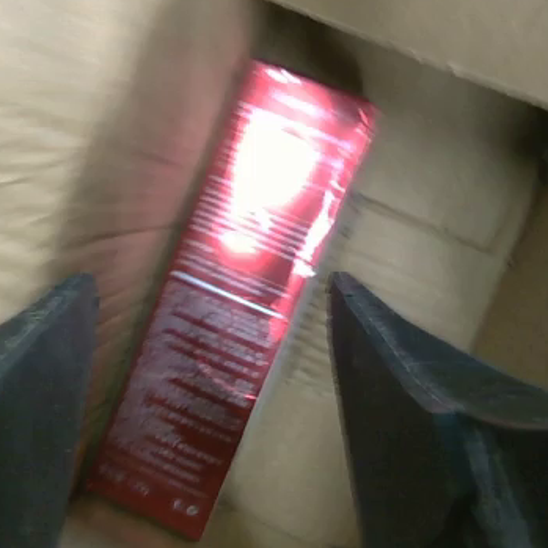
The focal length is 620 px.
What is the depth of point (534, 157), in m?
0.288
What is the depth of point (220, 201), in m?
0.247
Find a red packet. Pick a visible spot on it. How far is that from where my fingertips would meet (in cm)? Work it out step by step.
Where the fingertips would meet: pixel (209, 287), depth ≈ 14.9 cm
Red packet: pixel (291, 151), depth ≈ 24.5 cm
Forward = object depth − fingertip depth = 24.5 − 14.9 = 9.6 cm
Right of the fingertips ≈ 2.8 cm
Down from the fingertips ≈ -4.1 cm
Distance = √(forward² + right² + down²) = √(9.6² + 2.8² + (-4.1)²) = 10.8 cm
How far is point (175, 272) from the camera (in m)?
0.249
